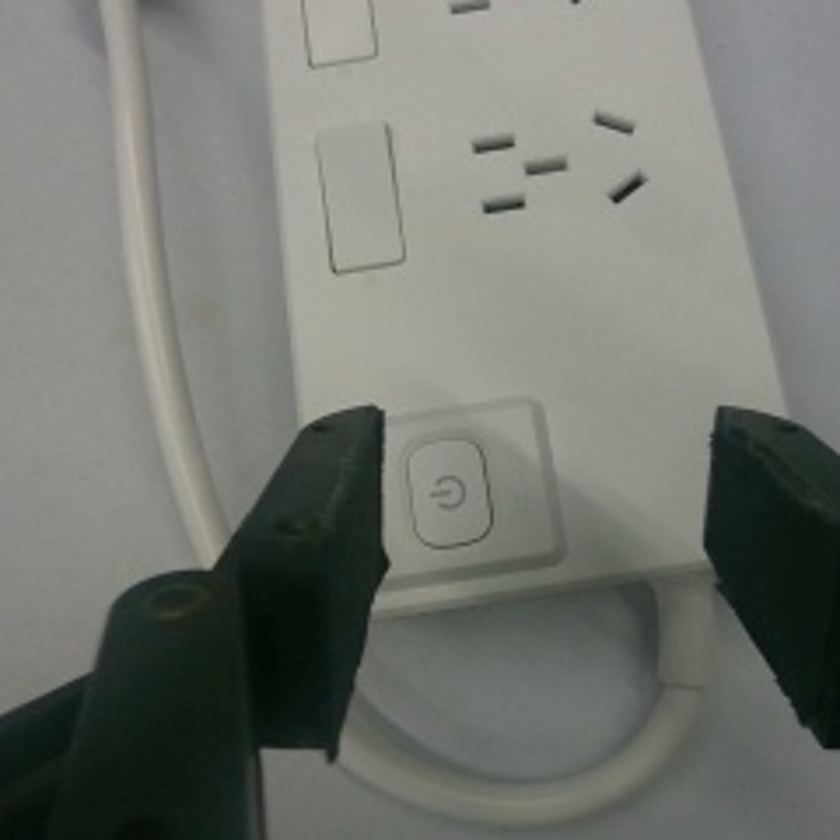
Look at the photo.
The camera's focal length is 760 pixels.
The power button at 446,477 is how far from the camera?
13.0 centimeters
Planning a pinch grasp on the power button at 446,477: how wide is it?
1.3 centimeters
